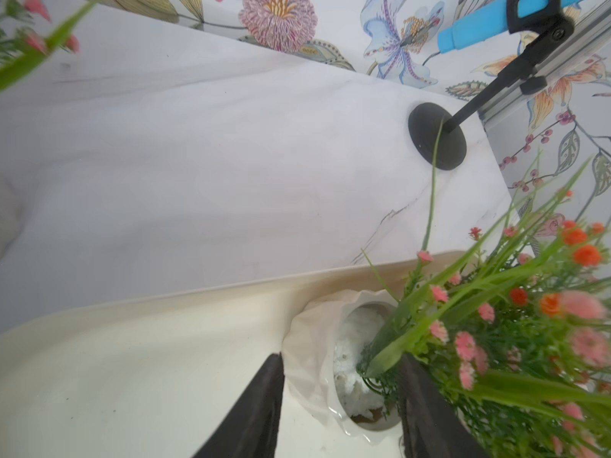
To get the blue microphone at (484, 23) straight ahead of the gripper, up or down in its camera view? Up
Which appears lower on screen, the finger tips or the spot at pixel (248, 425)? The spot at pixel (248, 425)
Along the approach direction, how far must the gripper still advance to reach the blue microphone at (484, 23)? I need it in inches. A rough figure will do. Approx. 11 inches
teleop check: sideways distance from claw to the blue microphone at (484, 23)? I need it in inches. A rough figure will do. Right 6 inches
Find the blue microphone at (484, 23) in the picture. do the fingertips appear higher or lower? Lower
